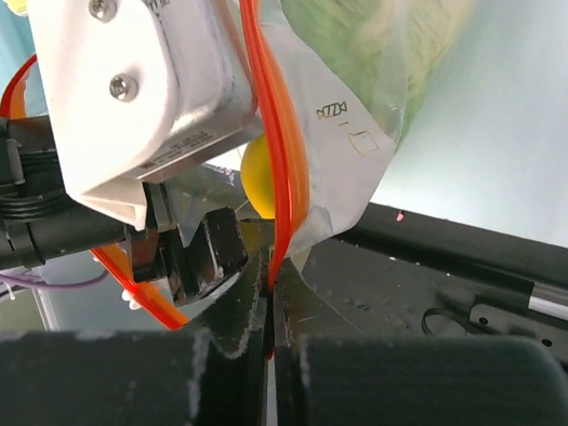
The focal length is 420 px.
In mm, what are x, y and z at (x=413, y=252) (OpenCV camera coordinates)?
(105, 32, 346)

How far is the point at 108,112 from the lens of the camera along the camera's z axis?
0.107m

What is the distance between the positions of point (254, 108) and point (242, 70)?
11 mm

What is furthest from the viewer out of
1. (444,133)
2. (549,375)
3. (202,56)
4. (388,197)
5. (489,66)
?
(388,197)

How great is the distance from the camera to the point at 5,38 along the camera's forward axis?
553 millimetres

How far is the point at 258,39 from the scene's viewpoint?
0.107 meters

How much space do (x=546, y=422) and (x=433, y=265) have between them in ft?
1.058

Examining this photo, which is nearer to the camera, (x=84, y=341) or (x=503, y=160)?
(x=84, y=341)

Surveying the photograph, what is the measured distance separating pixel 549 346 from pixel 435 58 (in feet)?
0.694

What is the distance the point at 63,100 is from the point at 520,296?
0.312m

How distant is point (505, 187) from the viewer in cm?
28.2

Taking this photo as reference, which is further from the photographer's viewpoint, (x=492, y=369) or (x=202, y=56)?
(x=202, y=56)

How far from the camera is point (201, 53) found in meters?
0.101

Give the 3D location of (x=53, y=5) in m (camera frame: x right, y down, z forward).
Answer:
(-0.063, -0.056, 0.109)

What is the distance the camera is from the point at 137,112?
10.4 centimetres

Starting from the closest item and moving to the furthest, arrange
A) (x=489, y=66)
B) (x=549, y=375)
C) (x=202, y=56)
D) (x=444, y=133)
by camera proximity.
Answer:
1. (x=549, y=375)
2. (x=202, y=56)
3. (x=489, y=66)
4. (x=444, y=133)

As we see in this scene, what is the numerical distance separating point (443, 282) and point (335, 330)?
0.283 meters

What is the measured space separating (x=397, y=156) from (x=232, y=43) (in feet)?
0.748

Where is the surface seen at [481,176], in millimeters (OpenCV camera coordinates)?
(134, -25, 287)

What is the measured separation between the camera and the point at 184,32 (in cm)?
10.1

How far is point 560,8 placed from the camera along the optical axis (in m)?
0.229

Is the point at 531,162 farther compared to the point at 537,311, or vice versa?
the point at 537,311

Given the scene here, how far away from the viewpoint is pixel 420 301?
1.149 ft
